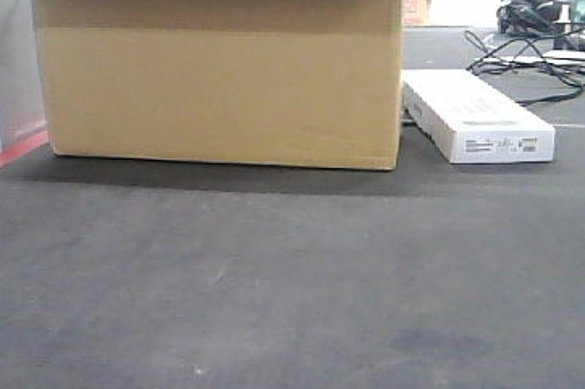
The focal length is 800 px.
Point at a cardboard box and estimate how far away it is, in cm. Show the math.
Location: (207, 60)
Edge pixels: (40, 57), (400, 67)
Size in the image = √((400 - 40)² + (67 - 57)²) = 360 px
Physical size ≈ 44.9 cm
Depth = focal length · physical size / size in the image = 800 · 44.9 / 360 = 99.8 cm
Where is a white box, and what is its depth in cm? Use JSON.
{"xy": [474, 123], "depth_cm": 109.0}
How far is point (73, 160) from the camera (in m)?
1.051
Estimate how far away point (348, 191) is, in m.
0.932
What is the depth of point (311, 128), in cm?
100.8
